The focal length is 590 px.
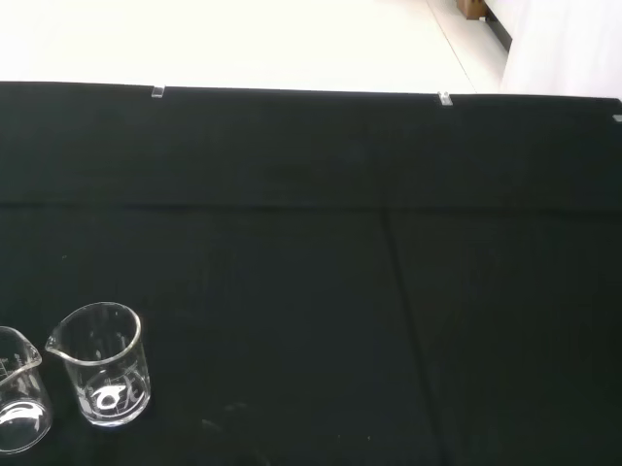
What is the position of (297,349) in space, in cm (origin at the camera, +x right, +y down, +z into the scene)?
(-1.6, 12.0, 61.2)

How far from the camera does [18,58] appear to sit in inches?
101.33

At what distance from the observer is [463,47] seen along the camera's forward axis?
121.32 inches

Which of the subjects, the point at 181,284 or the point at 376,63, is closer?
the point at 181,284

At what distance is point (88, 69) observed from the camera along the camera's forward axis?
2.554m

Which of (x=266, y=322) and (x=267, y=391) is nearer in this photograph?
(x=267, y=391)

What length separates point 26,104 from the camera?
939 mm

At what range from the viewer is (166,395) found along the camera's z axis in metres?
0.563

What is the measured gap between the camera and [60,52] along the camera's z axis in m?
2.647

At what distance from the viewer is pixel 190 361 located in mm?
593

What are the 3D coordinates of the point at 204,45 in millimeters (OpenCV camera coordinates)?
(-516, -900, 2834)

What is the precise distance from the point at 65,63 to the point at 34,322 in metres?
2.259

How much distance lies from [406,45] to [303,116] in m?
2.273

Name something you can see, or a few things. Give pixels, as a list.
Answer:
- spouted beaker (99, 364)

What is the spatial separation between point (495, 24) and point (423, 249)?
9.841 ft

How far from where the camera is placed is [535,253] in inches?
29.36

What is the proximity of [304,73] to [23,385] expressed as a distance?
2.358 metres
